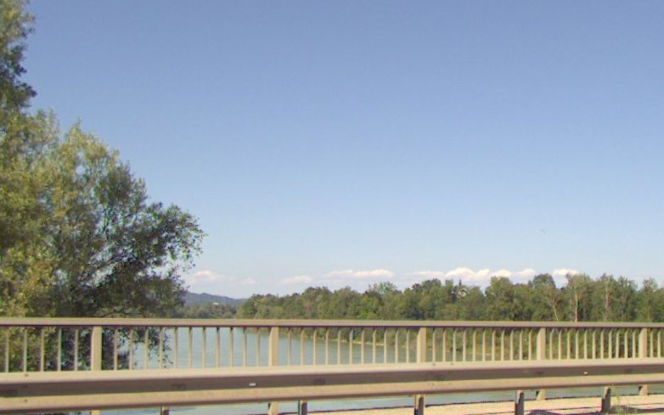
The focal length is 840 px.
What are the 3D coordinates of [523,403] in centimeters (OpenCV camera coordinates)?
(221, 218, 945)

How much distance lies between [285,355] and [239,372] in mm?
431

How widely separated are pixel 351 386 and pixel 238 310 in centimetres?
166

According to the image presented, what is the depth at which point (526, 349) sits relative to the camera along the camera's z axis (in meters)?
10.6

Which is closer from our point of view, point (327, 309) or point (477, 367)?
point (477, 367)

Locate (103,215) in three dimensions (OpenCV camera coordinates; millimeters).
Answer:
(-3547, 129, 13070)

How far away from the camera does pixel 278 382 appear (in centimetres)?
725

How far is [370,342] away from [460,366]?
1.47m

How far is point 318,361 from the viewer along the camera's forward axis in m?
7.47

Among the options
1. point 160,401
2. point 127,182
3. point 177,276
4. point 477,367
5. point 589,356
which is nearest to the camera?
point 160,401

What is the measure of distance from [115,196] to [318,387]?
698cm

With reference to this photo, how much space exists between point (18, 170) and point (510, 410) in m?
7.39

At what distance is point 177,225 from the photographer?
1379cm

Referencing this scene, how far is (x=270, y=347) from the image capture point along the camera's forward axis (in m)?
8.82

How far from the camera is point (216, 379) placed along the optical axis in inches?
277

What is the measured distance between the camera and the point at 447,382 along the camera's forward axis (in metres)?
8.20

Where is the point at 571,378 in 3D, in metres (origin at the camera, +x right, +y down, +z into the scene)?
(2.64, 1.81, 9.07)

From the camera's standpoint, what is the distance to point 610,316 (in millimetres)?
11277

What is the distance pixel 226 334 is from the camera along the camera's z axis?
8649mm

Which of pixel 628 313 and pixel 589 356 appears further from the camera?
pixel 628 313

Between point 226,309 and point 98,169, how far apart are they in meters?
5.55

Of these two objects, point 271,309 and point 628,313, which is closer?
point 271,309

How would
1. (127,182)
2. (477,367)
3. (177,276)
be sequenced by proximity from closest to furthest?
(477,367), (127,182), (177,276)
